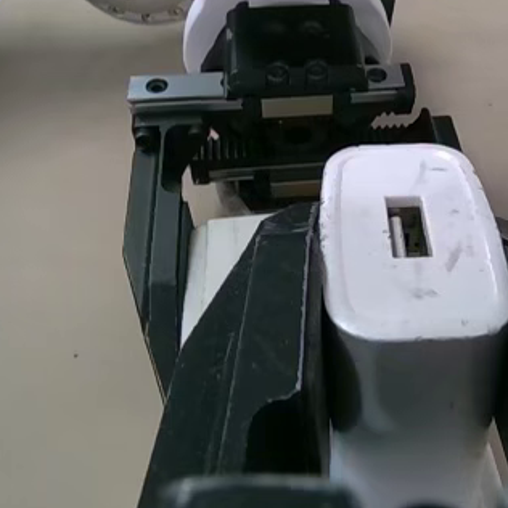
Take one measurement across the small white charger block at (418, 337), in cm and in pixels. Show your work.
True span ≈ 1.9 cm
Edges: (331, 341), (504, 334)
Apparent span = √((504 − 331)² + (341 − 334)²) = 173 px
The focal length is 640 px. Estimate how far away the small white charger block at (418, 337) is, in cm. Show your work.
Depth = focal length × true span ÷ apparent span = 640 × 1.9 ÷ 173 = 7.0 cm
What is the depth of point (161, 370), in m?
0.133
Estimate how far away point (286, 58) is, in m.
0.167
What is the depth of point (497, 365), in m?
0.073
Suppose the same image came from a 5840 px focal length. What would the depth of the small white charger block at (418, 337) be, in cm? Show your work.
Depth = focal length × true span ÷ apparent span = 5840 × 1.9 ÷ 173 = 64.1 cm
